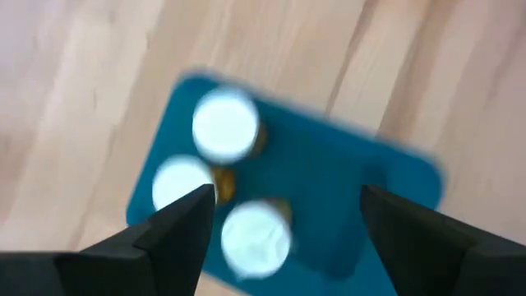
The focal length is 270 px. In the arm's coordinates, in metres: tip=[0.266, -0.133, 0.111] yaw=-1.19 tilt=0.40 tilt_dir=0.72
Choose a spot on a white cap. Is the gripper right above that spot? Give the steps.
White cap: pixel (256, 238)
Spot straight below the gripper: (297, 176)
Gap right in the image ≈ -0.024 m
Gap up in the image ≈ -0.033 m
Image right, in the arm's axes = (cos(yaw), sin(yaw)) = (cos(-1.19), sin(-1.19)) = (0.372, -0.928)
Image up, in the arm's axes = (-sin(yaw), cos(yaw)) = (0.928, 0.372)
Move = gap right × image right + gap up × image up = -0.024 × (0.372, -0.928) + (-0.033) × (0.928, 0.372) = (-0.040, 0.010) m
New position = tip + move = (0.266, -0.133) + (-0.040, 0.010) = (0.226, -0.123) m
Length of the move = √((-0.040)² + 0.010²) = 0.041 m
Lined up (within 0.02 m)? 0.041 ≥ 0.02, so no
